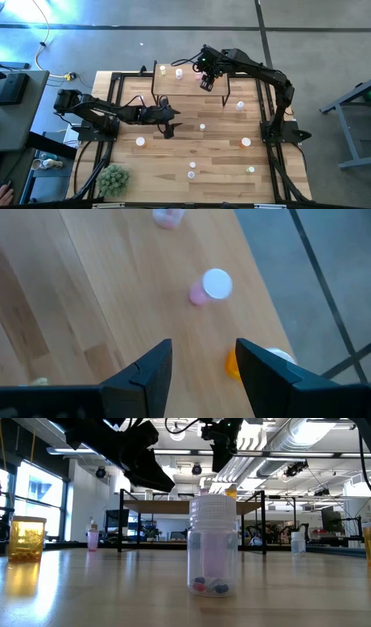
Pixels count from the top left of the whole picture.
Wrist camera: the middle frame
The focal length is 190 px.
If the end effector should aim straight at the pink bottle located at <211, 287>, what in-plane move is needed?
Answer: right 0.8 cm and up 2.1 cm
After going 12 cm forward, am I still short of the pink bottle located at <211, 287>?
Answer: no
